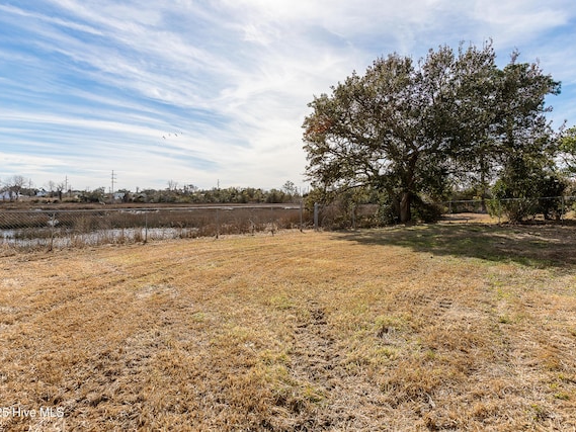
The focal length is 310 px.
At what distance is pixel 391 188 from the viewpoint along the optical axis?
51.8ft

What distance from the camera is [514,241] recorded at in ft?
31.6

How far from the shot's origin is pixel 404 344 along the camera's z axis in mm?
3088

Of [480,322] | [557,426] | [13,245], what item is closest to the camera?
[557,426]

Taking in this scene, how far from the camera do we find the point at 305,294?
15.4 ft

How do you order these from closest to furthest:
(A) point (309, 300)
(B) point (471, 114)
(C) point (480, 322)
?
1. (C) point (480, 322)
2. (A) point (309, 300)
3. (B) point (471, 114)

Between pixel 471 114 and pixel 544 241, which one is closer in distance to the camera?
pixel 544 241

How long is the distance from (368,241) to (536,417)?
858cm

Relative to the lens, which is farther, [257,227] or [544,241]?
[257,227]

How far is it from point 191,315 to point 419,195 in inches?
676

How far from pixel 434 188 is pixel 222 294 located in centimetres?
1305

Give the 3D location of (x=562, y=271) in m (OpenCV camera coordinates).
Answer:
(5.25, 1.06, 5.75)

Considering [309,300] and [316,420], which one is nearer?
[316,420]

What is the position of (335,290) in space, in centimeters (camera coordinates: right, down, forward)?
(76, 119, 486)

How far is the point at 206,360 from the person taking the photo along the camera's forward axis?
283cm

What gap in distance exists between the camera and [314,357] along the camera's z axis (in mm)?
2930

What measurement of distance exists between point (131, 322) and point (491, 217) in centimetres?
2011

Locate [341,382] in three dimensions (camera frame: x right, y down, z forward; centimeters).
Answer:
(45, 138, 253)

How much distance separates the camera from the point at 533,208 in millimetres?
14848

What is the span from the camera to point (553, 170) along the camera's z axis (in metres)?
15.3

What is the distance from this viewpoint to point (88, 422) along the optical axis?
2.11 m

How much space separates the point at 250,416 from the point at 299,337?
1.25 meters

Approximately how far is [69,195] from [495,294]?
66.8m
